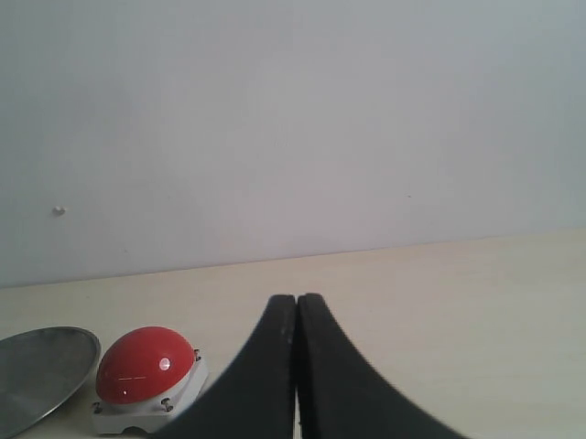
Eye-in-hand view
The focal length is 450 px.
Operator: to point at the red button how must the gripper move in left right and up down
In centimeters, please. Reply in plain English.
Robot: Pointing the fingers straight at the red button calls for a shift of 12.8 cm to the left and 20.4 cm down.
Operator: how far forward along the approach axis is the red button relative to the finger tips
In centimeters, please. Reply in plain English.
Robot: For the fingertips to be even with the red button, the arm must advance 23.8 cm.
